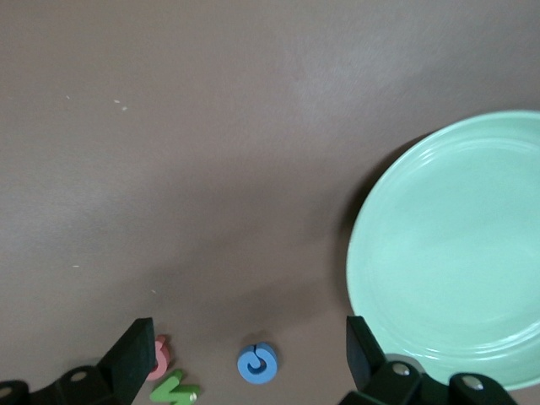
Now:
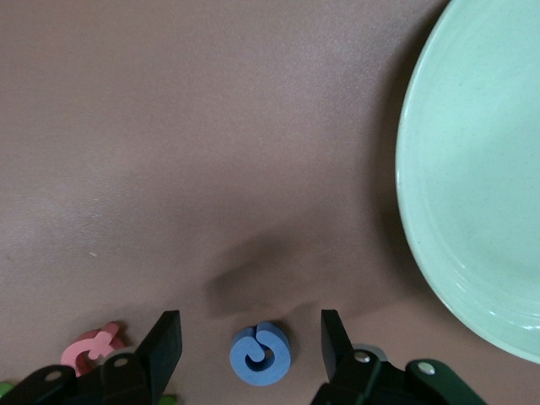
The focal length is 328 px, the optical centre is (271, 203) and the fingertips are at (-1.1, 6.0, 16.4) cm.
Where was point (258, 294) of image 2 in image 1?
[258, 323]
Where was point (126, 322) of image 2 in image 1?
[171, 336]
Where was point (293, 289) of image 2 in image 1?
[280, 321]
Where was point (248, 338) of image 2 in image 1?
[250, 352]
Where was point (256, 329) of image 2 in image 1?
[255, 347]
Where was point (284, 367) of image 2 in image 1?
[273, 372]
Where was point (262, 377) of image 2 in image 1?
[258, 378]
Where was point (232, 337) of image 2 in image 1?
[239, 351]
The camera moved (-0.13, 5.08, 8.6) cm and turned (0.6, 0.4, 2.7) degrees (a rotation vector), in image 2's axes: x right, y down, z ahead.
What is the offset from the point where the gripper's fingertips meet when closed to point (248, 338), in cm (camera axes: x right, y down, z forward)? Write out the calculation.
Same point in image 1: (250, 352)
Lens distortion: small, but there's too little parallax to triangulate reliably
Depth ≈ 16.7 cm
Right of the camera = (x - centre x) · depth / focal length = (248 - 271) · 16.7 / 328 = -1.2 cm
Down from the camera = (y - centre y) · depth / focal length = (338 - 203) · 16.7 / 328 = 6.9 cm
Offset = (right, down, depth) - fingertips = (-1.2, 6.9, 16.7) - (-1.1, 6.0, 16.4) = (-0.1, 0.9, 0.3) cm
If I closed now, would that point be between the fingertips? yes
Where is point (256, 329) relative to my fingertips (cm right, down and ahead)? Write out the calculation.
Same point in image 1: (255, 347)
Lens distortion: small
Corrected for the turn = (255, 347) rotated by (-0.6, -0.4, -2.7) degrees = (260, 352)
Shift in y = 352 - 329 = 23 px
Pixels from centre = 352 - 203 = 149 px
Depth = (focal length · move down - pixels from centre · move ahead) / shift = (328 · 5.08 - 149 · 8.6) / 23 = (1666.24 - 1281.4) / 23 = 384.84 / 23 = 16.7 cm
Right of the camera = (x - centre x) · depth / focal length = (256 - 271) · 16.7 / 328 = -0.8 cm
Down from the camera = (y - centre y) · depth / focal length = (329 - 203) · 16.7 / 328 = 6.4 cm
Offset = (right, down, depth) - fingertips = (-0.8, 6.4, 16.7) - (-1.1, 6.0, 16.4) = (0.3, 0.4, 0.3) cm
If I closed now, would that point be between the fingertips? maybe
